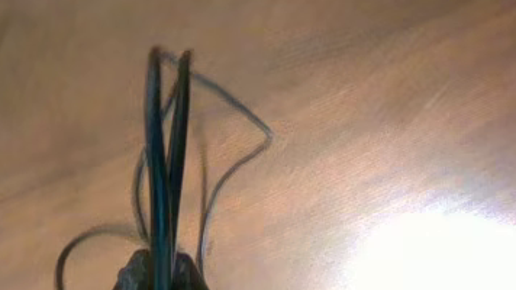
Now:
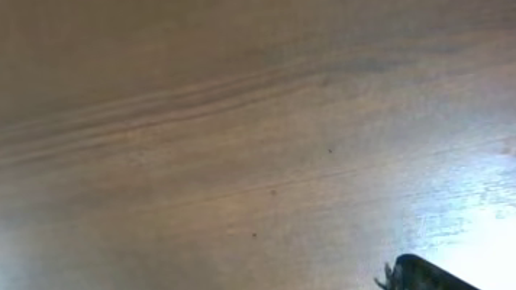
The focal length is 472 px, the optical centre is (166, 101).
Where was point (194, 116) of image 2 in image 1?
[86, 183]
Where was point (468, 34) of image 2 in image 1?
[303, 72]
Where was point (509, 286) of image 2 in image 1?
out of view
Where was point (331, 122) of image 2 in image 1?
[210, 166]
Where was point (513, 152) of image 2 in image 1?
[367, 165]
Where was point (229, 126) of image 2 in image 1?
[120, 187]
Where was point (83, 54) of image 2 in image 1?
out of view
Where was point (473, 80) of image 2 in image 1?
[317, 109]
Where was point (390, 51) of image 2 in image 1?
[246, 95]
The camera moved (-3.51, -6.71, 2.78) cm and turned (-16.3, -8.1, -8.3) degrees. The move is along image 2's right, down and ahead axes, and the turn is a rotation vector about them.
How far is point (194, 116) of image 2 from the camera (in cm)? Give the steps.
In image 1: (86, 183)
Lens distortion: small
With the camera's turn undone = (86, 183) rotated by (16.3, 8.1, 8.3) degrees = (153, 40)
Disparity in y = 40 - 116 = -76 px
Pixels from centre = 40 - 101 = -61 px
Depth = (focal length * move down - pixels from centre * move ahead) / disparity = (472 * (-6.71) - (-61) * 2.78) / (-76) = (-3167.12 - (-169.58)) / (-76) = -2997.54 / (-76) = 39.4 cm
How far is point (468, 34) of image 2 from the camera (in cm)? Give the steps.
In image 1: (303, 72)
Lens distortion: small
With the camera's turn undone = (303, 72) rotated by (16.3, 8.1, 8.3) degrees = (403, -46)
Disparity in y = -46 - 34 = -80 px
Pixels from centre = -46 - 101 = -147 px
Depth = (focal length * move down - pixels from centre * move ahead) / disparity = (472 * (-6.71) - (-147) * 2.78) / (-80) = (-3167.12 - (-408.66)) / (-80) = -2758.46 / (-80) = 34.5 cm
